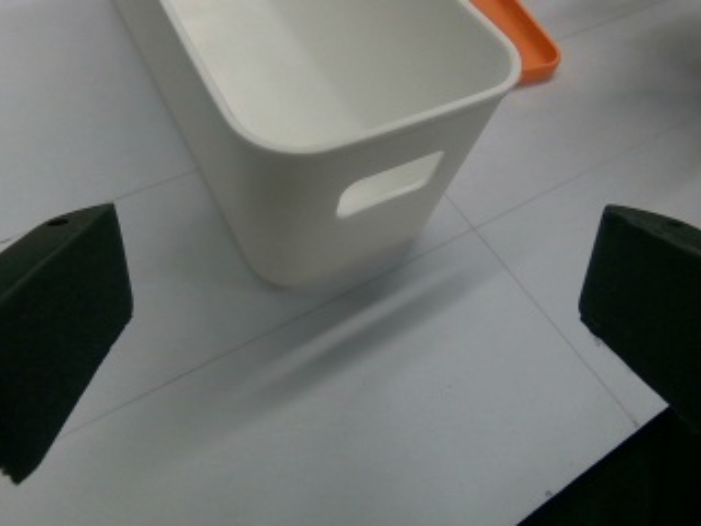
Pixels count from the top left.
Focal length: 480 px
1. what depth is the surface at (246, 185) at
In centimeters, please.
14.2
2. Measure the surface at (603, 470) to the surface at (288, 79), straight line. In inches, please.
9.5
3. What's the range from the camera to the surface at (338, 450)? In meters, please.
0.176
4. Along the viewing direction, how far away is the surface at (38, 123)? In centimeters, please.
23.3
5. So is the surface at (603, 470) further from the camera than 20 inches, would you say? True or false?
false
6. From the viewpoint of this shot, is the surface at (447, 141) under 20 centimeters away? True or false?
true
